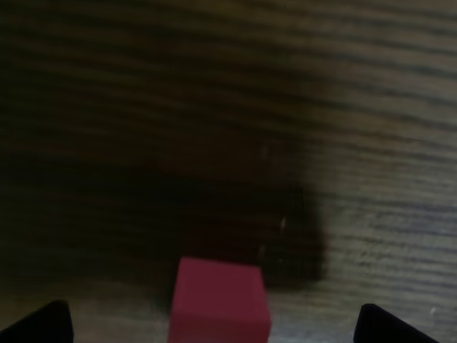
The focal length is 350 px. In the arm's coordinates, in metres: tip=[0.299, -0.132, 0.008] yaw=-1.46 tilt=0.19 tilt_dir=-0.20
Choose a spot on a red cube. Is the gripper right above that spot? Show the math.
Red cube: at (217, 323)
Spot straight below the gripper: (210, 325)
Gap right in the picture ≈ 0.003 m
Gap up in the picture ≈ 0.005 m
Picture right, in the arm's axes = (cos(yaw), sin(yaw)) = (cos(-1.46), sin(-1.46)) = (0.111, -0.994)
Picture up, in the arm's axes = (-sin(yaw), cos(yaw)) = (0.994, 0.111)
Move = gap right × picture right + gap up × picture up = 0.003 × (0.111, -0.994) + 0.005 × (0.994, 0.111) = (0.005, -0.002) m
New position = tip + move = (0.299, -0.132) + (0.005, -0.002) = (0.304, -0.134) m
Distance to move = √(0.005² + (-0.002)²) = 0.005 m
Lined up (within 0.02 m)? 0.005 < 0.02, so yes
